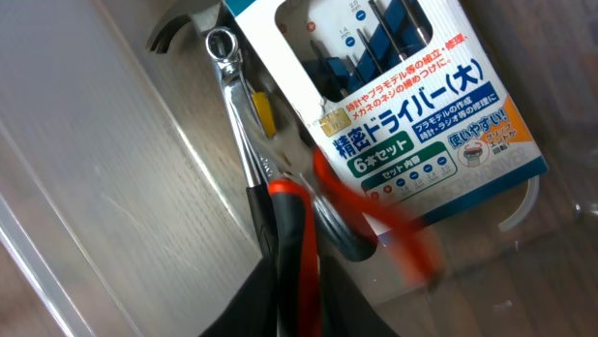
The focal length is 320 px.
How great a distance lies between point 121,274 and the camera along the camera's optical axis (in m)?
0.222

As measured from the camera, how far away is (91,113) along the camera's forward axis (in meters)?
0.203

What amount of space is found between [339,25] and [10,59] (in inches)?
8.97

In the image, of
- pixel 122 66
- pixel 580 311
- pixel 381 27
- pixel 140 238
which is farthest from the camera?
pixel 140 238

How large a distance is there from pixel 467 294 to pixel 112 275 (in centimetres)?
23.3

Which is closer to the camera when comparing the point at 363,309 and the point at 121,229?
the point at 363,309

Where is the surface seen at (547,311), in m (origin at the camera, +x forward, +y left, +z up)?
(0.164, -0.130, -0.075)

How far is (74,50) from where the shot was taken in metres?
0.197

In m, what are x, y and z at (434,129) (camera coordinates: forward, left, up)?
(0.130, -0.056, 0.016)

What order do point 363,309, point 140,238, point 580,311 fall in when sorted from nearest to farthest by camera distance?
point 363,309
point 580,311
point 140,238

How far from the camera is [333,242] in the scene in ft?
0.515

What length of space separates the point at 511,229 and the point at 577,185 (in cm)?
3.6

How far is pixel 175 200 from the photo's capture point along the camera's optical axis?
20.1 cm

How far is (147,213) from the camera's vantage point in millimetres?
207

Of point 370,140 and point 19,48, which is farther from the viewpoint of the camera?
point 19,48

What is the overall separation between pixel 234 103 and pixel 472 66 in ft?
0.341

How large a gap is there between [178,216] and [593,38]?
0.772 feet

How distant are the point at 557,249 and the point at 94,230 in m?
0.282

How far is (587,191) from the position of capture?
15.0 centimetres

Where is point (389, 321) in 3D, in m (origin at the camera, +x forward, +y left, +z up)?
(0.184, -0.053, -0.089)

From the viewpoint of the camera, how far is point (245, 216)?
19.2 centimetres

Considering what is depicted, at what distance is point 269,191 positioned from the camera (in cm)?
15.4
